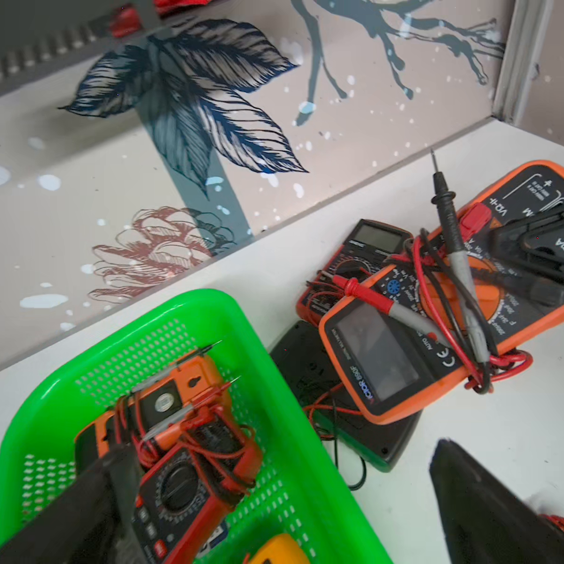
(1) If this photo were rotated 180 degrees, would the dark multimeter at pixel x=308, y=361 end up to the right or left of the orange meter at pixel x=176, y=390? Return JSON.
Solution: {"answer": "left"}
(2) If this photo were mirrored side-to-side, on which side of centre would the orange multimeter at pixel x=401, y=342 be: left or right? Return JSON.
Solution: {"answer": "left"}
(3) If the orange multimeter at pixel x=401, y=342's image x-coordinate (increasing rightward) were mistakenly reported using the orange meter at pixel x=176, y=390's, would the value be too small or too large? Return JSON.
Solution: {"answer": "too small"}
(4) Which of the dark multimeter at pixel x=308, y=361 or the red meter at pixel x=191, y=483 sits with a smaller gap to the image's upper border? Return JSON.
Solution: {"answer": "the dark multimeter"}
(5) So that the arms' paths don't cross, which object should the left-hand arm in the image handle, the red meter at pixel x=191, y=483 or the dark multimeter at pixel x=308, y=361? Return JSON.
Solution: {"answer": "the red meter"}
